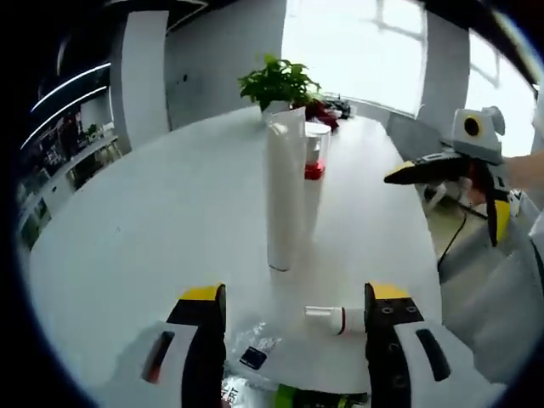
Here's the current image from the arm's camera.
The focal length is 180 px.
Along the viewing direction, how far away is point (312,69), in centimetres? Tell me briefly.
The z-distance from the camera to point (312,69) is 160.2 centimetres.
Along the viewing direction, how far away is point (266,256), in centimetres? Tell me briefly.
The z-distance from the camera to point (266,256) is 24.1 centimetres.
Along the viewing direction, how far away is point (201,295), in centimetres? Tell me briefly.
The z-distance from the camera to point (201,295) is 9.0 centimetres.
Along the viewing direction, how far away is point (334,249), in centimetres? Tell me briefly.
The z-distance from the camera to point (334,249) is 25.7 centimetres.
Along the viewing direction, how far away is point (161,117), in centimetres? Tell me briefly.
The z-distance from the camera to point (161,117) is 187.7 centimetres.
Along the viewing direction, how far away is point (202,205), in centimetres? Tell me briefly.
The z-distance from the camera to point (202,205) is 31.8 centimetres.
